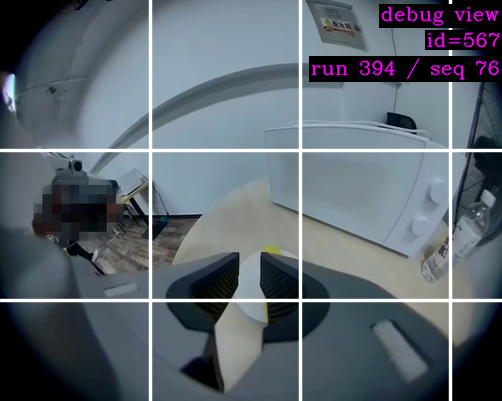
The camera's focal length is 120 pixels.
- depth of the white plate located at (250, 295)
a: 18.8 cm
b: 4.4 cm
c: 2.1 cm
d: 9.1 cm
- a
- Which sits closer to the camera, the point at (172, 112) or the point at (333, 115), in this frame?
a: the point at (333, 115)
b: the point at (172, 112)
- a
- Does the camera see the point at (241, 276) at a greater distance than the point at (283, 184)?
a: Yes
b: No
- b
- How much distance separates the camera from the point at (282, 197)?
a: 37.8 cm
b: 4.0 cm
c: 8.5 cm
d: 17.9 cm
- a
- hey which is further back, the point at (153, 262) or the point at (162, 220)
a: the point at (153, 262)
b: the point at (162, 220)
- b
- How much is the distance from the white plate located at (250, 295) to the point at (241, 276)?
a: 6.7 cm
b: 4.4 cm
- b
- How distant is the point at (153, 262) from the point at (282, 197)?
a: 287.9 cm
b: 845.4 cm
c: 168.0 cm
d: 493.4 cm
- c
